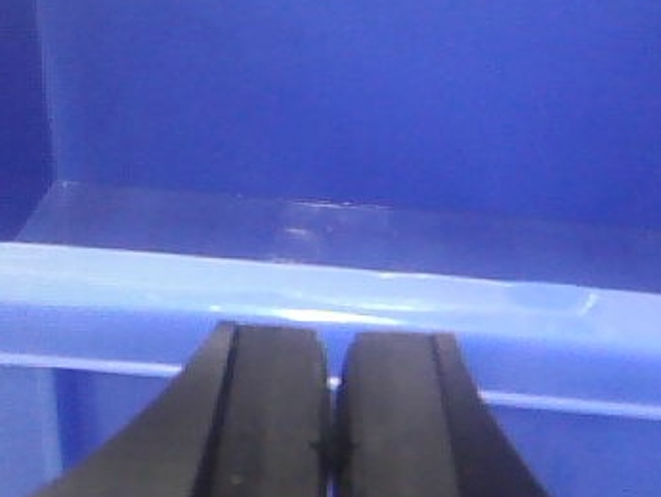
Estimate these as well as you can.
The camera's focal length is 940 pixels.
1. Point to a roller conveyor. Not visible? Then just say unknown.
unknown
